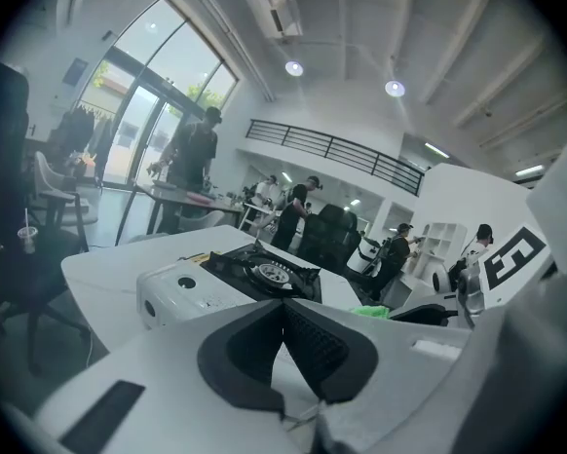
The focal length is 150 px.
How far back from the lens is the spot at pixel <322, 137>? Around 3.95 m.
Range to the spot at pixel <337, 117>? Around 3.79 m.
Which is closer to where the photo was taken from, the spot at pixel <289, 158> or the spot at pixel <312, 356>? The spot at pixel <312, 356>.
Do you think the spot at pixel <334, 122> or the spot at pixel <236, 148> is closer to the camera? The spot at pixel <334, 122>.
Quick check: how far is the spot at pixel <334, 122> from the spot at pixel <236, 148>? Around 3.32 m.
